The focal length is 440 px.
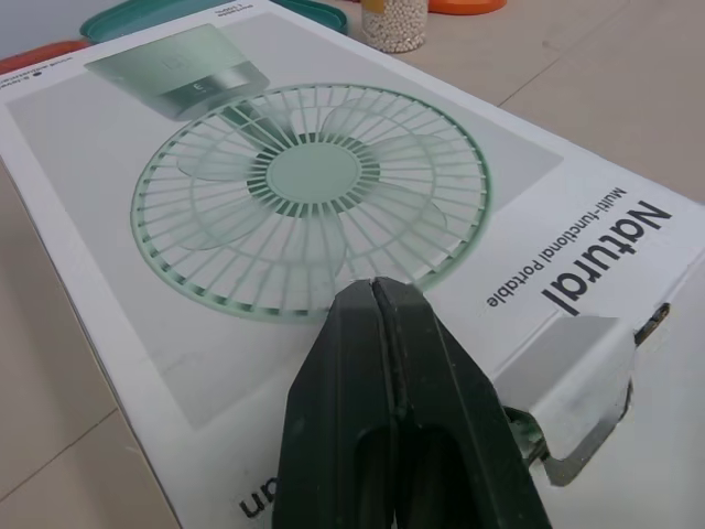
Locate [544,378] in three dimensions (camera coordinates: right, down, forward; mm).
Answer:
(40, 24, 90)

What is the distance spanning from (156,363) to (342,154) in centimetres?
8.8

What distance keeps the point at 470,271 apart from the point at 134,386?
87 millimetres

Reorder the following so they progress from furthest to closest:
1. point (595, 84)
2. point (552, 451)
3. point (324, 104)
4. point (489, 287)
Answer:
point (595, 84), point (324, 104), point (489, 287), point (552, 451)

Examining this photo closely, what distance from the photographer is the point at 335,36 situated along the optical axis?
0.680 feet

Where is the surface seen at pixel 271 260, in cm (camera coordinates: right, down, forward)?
(-2.2, -0.1, 11.9)

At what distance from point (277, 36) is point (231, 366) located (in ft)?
0.57

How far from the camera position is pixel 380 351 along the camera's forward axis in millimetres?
72

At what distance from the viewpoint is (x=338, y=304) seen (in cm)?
9.0

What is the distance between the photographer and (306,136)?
0.512ft

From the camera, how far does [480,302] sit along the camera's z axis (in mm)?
109

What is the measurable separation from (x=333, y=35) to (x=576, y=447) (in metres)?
0.20

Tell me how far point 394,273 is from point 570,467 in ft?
0.19

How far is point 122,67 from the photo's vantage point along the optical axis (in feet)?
0.65

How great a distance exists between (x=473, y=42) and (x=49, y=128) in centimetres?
38.2

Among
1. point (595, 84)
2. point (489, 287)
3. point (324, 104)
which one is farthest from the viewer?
point (595, 84)

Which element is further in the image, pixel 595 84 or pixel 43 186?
pixel 595 84

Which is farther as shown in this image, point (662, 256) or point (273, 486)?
point (662, 256)

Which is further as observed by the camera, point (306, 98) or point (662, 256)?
point (306, 98)

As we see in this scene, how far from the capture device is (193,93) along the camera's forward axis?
178mm

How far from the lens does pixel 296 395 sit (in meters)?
0.07

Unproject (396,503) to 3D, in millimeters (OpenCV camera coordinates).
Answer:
(7, 36, 65)

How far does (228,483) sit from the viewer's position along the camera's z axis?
84 millimetres
